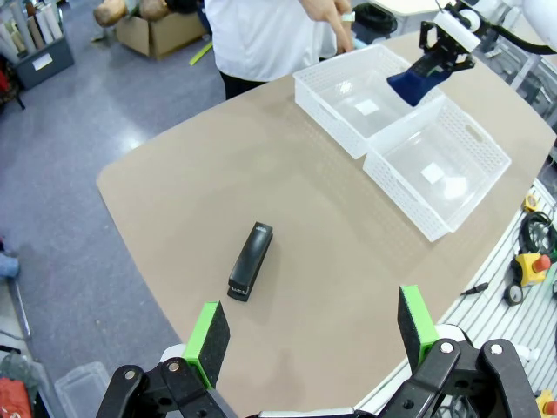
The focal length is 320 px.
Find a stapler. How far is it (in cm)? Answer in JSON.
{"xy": [250, 261], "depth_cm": 44.3}
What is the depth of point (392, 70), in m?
0.703
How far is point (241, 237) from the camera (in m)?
0.511
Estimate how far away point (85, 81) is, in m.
1.986
